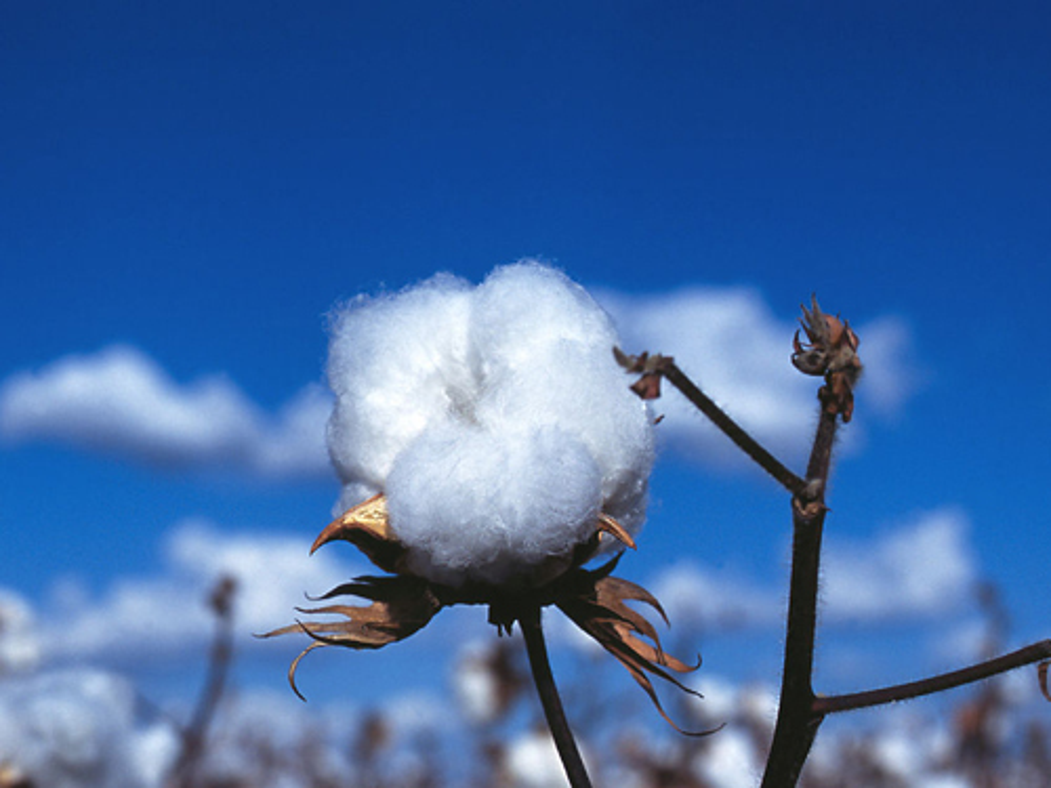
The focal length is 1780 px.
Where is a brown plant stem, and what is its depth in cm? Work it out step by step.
Pixel: (732, 429)
Endpoints: (661, 364), (801, 492)
Size in the image = √((801 − 661)² + (492 − 364)²) = 190 px
Physical size ≈ 3.3 cm
Distance = focal length × physical size / size in the image = 1780 × 3.3 / 190 = 30.9 cm
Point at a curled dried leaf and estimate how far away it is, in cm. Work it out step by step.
Pixel: (366, 620)
Endpoints: (263, 635), (434, 593)
Size in the image = √((434 − 263)² + (635 − 593)²) = 176 px
Physical size ≈ 3.7 cm
Distance = focal length × physical size / size in the image = 1780 × 3.7 / 176 = 37.4 cm
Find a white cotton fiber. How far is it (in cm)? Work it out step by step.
Pixel: (488, 423)
Endpoints: (337, 322), (640, 520)
Size in the image = √((640 − 337)² + (520 − 322)²) = 362 px
Physical size ≈ 7.7 cm
Distance = focal length × physical size / size in the image = 1780 × 7.7 / 362 = 37.9 cm
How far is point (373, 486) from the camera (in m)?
0.39
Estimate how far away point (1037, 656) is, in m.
0.32
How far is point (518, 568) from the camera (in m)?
0.37
